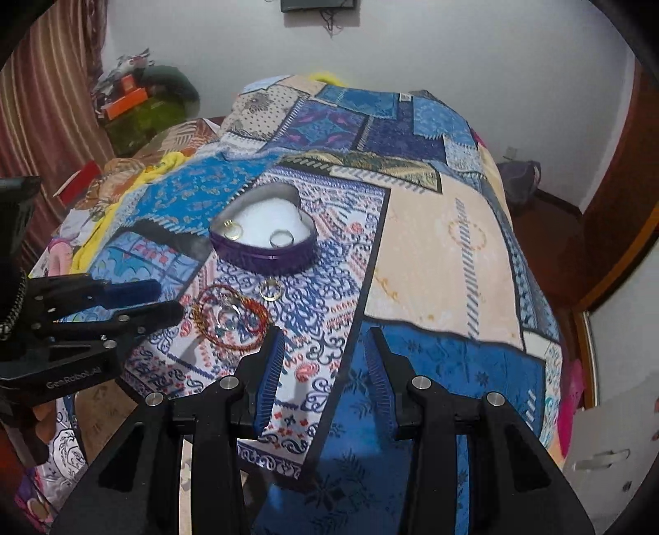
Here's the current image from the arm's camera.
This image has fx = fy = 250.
<question>I'm trying to figure out if the point at (x=181, y=423) or the point at (x=497, y=128) is closer to the camera. Which? Reply in plain English.</question>
<answer>Of the point at (x=181, y=423) and the point at (x=497, y=128), the lower depth value goes to the point at (x=181, y=423).</answer>
<question>Depth estimate for the point at (x=176, y=405), please. Report lengths in centimeters. Reply in plain English.</question>
<answer>The camera sees the point at (x=176, y=405) at a depth of 6.7 cm.</answer>
<question>how far away is the point at (x=382, y=445) from the camera in this shot
Report lengths in centimeters. Reply in plain English.</question>
<answer>The photo places the point at (x=382, y=445) at a depth of 11.5 cm.</answer>
<question>Based on this photo, what's the distance between the point at (x=382, y=445) and the point at (x=176, y=405) (centimeters)? Reply in plain English.</question>
<answer>The point at (x=382, y=445) and the point at (x=176, y=405) are 10.8 cm apart.</answer>
